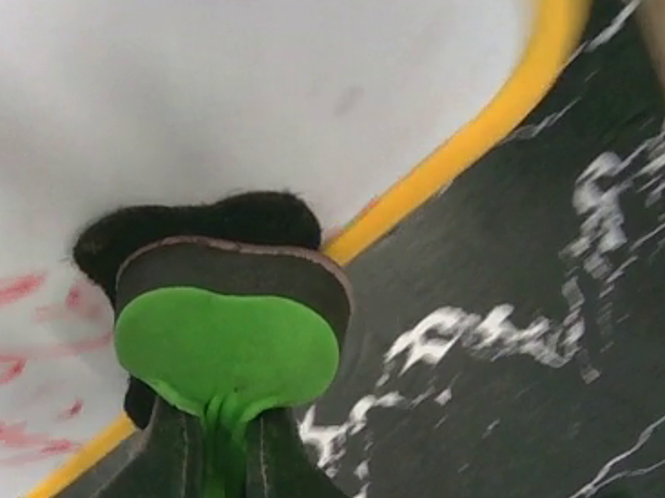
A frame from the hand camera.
**Which of the two, the spot at pixel 526,393 or the spot at pixel 191,252, is further from the camera?**
spot at pixel 526,393

**which one closer to camera, the spot at pixel 37,66 or the spot at pixel 493,377?**
spot at pixel 37,66

**So how far is the spot at pixel 526,393 from the spot at pixel 662,299? Give it in centimetres. Digits only.**
5.5

**Estimate how far from the lens the spot at pixel 62,230 is. Give it in centimetres. Digits only.**
12.3

